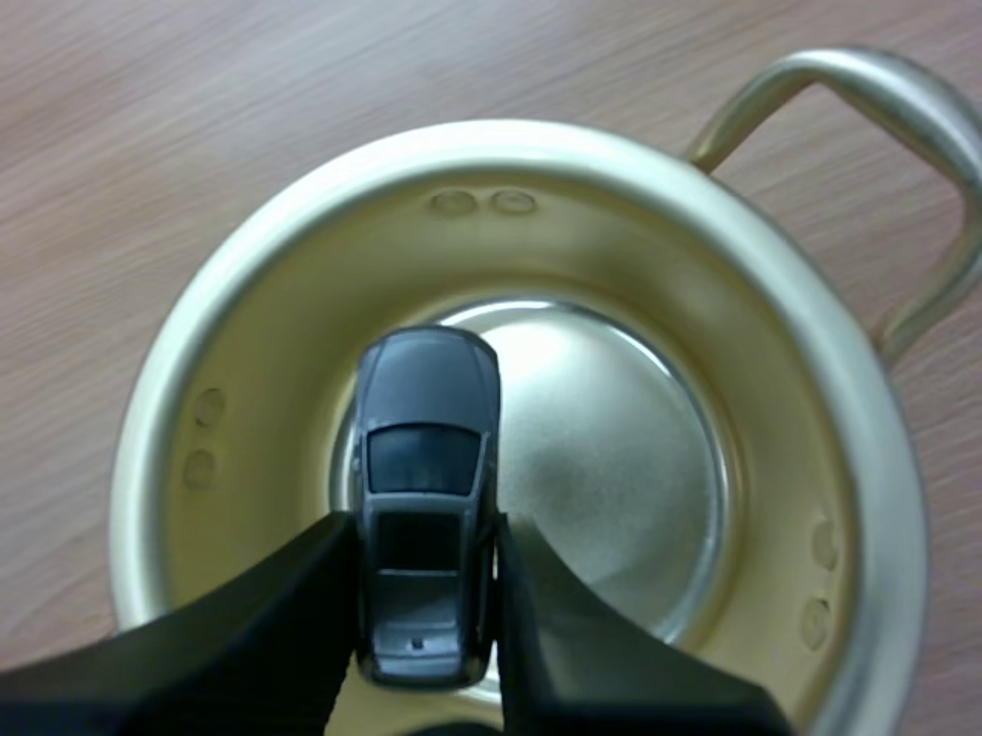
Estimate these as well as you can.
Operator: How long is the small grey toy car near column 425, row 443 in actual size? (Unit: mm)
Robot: 63 mm
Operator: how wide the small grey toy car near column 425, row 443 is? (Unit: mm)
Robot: 24 mm
